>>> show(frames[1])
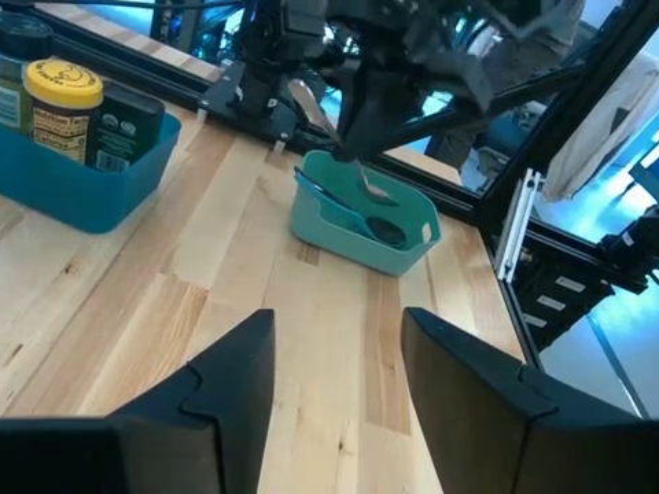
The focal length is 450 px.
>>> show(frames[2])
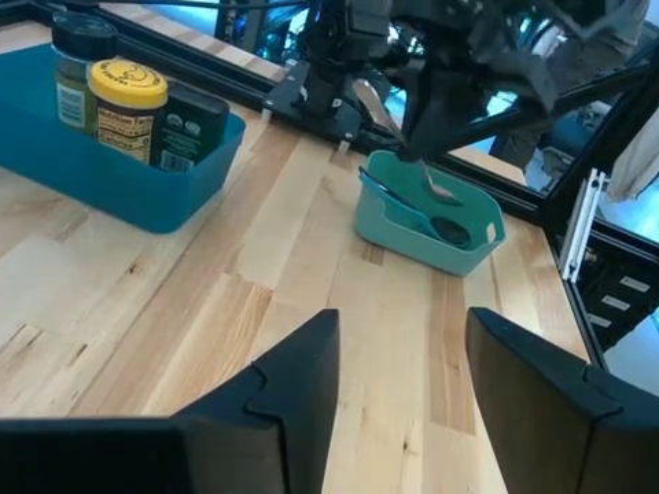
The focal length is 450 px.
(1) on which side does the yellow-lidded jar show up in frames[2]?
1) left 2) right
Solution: 1
